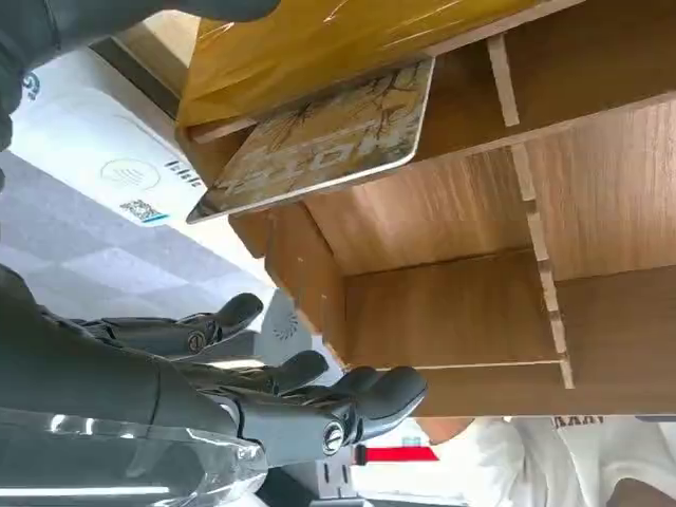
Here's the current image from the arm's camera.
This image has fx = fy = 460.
camera distance: the point at (267, 229) less than the point at (642, 36)?
Options: Yes | No

No

camera distance: the point at (461, 108) less than the point at (404, 181)?
Options: Yes | No

Yes

camera distance: the point at (471, 456) less than the point at (228, 72)?
Options: No | Yes

No

The point at (404, 181) is how far from the point at (471, 456)?
Options: 48 inches | 25 inches

25 inches

What's the camera's distance to the point at (473, 222)?
Options: 5 inches | 9 inches | 3 inches | 1 inch

9 inches

I need the actual distance from the point at (642, 36) to the point at (473, 222), not the on-screen one.
Options: 1 inch | 2 inches | 4 inches

4 inches

